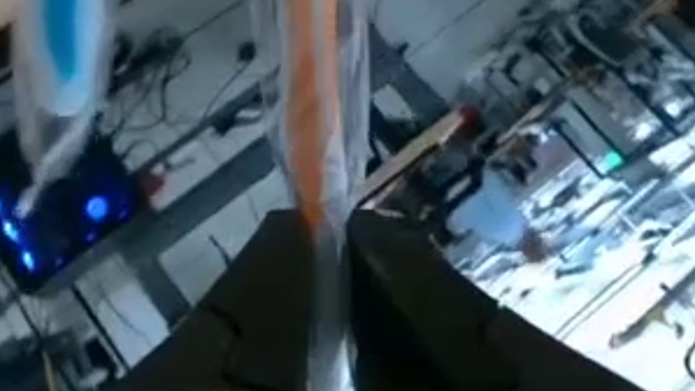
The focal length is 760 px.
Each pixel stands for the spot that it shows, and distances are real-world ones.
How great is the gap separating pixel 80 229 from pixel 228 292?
7.637 feet

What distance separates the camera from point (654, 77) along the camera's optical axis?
4914 millimetres

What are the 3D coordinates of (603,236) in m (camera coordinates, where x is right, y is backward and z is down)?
(1.456, -4.629, 0.217)

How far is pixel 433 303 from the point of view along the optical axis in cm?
7.8

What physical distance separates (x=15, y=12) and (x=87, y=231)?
202.4cm

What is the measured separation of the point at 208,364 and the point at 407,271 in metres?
0.030

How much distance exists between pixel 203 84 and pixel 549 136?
2535 millimetres

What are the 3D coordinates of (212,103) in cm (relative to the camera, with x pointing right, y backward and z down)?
(-52.3, -285.1, -35.5)

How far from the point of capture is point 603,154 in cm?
468.2

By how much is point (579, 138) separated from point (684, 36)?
1024 millimetres

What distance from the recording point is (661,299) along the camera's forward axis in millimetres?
4555

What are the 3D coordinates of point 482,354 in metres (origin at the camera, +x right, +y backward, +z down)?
(0.011, -0.068, 0.013)

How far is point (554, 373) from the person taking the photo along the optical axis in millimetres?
66

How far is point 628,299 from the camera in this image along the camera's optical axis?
456.8 cm

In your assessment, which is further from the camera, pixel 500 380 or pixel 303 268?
pixel 303 268

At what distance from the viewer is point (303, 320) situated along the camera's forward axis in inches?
2.88

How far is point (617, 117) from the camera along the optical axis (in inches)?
185.99

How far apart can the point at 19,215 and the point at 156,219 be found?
1.573 ft

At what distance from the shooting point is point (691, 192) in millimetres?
4712
